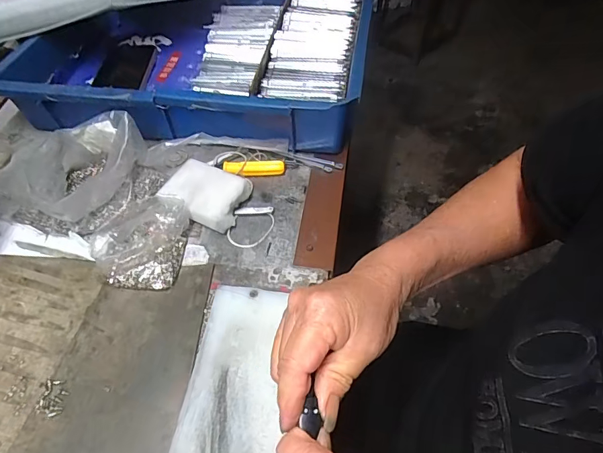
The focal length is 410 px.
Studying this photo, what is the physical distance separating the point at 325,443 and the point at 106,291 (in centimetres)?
25.4

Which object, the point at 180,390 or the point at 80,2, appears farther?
the point at 80,2

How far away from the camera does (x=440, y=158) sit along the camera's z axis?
1.37 m

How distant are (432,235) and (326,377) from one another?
13.3cm

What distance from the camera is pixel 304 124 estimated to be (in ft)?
1.51

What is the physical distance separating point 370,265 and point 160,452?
0.20m

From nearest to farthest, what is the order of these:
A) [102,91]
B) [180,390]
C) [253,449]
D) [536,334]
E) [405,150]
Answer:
[536,334], [253,449], [180,390], [102,91], [405,150]

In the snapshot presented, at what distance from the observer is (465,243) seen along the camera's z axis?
1.024 feet

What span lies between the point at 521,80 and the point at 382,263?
1551 millimetres

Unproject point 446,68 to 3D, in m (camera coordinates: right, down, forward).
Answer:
(0.533, -0.580, 1.505)

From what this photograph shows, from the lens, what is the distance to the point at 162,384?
32.8cm

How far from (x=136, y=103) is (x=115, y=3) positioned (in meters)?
0.18

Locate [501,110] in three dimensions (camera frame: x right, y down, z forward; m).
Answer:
(0.738, -0.428, 1.510)

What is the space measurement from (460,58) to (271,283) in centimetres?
140.0

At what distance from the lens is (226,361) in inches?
12.96

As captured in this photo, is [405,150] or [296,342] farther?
[405,150]

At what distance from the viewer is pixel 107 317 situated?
0.36 meters

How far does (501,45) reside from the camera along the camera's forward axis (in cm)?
145.1

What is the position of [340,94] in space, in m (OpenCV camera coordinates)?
(0.044, -0.147, 0.455)

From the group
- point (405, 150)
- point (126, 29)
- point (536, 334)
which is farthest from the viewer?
point (405, 150)

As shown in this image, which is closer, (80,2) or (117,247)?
(117,247)

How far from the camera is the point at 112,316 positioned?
365 millimetres

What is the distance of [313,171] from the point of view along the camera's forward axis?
0.47 meters
